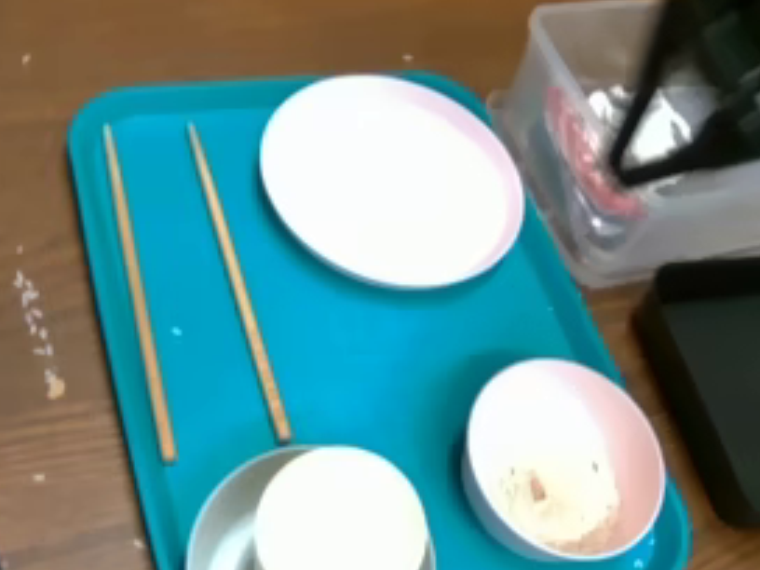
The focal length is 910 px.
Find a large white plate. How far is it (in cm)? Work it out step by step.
Pixel: (386, 169)
Edge pixels: (269, 120), (512, 242)
Size in pixels = √((512 − 269)² + (242 − 120)²) = 272 px
Physical size ≈ 18.5 cm
Distance = focal length × physical size ÷ size in pixels = 910 × 18.5 ÷ 272 = 61.9 cm
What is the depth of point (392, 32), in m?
0.744
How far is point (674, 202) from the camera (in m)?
0.582
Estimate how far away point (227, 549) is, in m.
0.452
